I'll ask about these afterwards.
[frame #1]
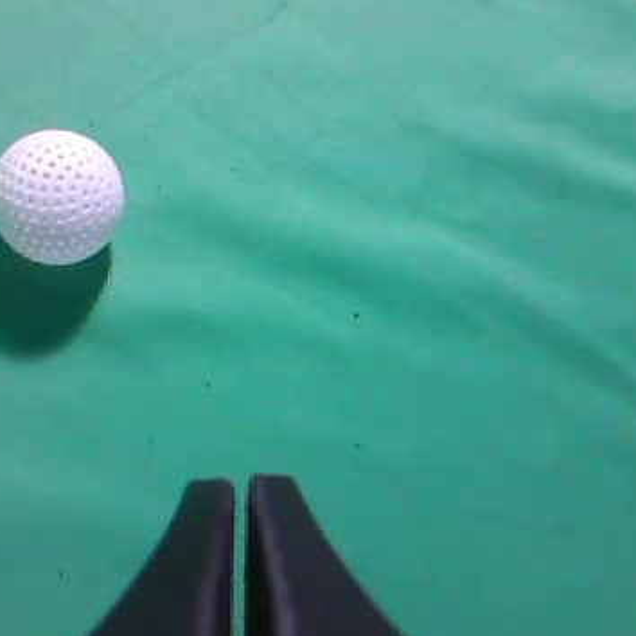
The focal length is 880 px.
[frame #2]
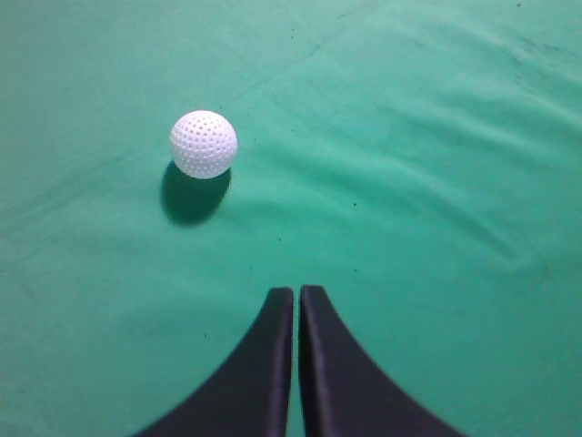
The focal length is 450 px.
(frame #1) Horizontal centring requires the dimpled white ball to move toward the right.
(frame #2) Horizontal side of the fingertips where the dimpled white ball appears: left
